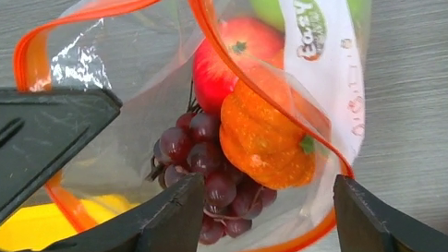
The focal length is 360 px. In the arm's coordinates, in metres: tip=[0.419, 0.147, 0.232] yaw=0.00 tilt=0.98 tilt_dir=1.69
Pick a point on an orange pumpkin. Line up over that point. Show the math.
Orange pumpkin: pixel (271, 149)
Where the gripper would land: (285, 183)
Offset right in the image ≈ -0.006 m
Offset up in the image ≈ 0.018 m
Image right, in the arm's axes = (cos(yaw), sin(yaw)) = (cos(0.00), sin(0.00)) = (1.000, 0.000)
Image up, in the arm's axes = (-sin(yaw), cos(yaw)) = (0.000, 1.000)
Move = offset right * image right + offset up * image up = -0.006 * (1.000, 0.000) + 0.018 * (0.000, 1.000) = (-0.006, 0.018) m
New position = tip + move = (0.419, 0.147) + (-0.006, 0.018) = (0.413, 0.165) m
Distance to move = sqrt((-0.006)^2 + 0.018^2) = 0.019 m
Lined up already (within 0.02 m)? 0.019 < 0.02, so yes
